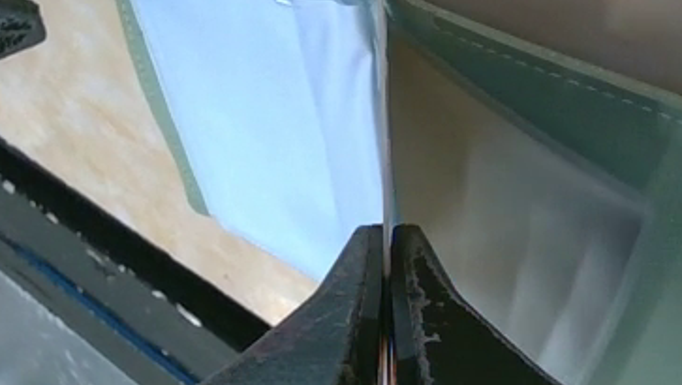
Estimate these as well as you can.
Which of the spot at (89, 220) and the spot at (406, 25) is at the front, depth-wise?
a) the spot at (89, 220)
b) the spot at (406, 25)
b) the spot at (406, 25)
From this vantage point, how far off is the spot at (472, 235)?
a) 34 centimetres
b) 67 centimetres
c) 17 centimetres
d) 130 centimetres
c) 17 centimetres
If I'm looking through this camera, how far away is the spot at (108, 325)?
a) 22 centimetres
b) 43 centimetres
c) 6 centimetres
d) 11 centimetres
b) 43 centimetres
